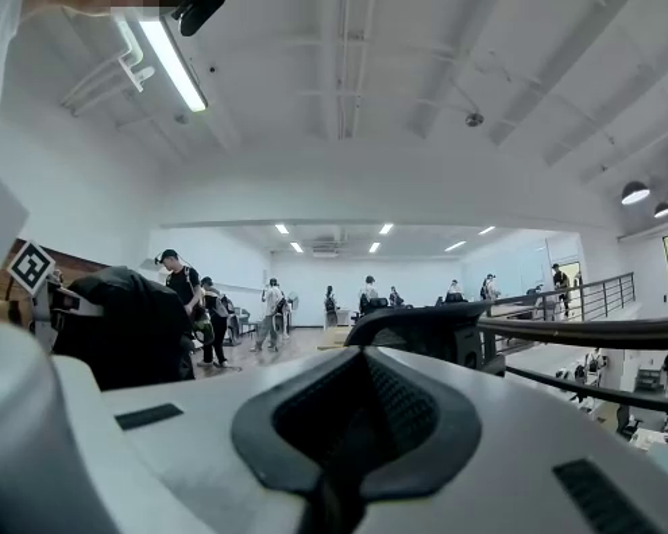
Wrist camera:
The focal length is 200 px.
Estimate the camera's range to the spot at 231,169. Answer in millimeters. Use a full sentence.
The camera sees the spot at 231,169 at a depth of 2593 millimeters.
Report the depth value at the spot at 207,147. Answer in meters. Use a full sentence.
From the lens, the spot at 207,147 is about 2.635 meters away.
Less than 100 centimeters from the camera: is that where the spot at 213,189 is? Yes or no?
no
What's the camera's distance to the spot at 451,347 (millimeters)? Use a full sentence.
The camera is separated from the spot at 451,347 by 289 millimeters.
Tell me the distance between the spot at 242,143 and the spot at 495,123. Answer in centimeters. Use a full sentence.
The vector from the spot at 242,143 to the spot at 495,123 has a length of 390.2 centimeters.
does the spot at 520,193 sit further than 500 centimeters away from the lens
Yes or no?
no
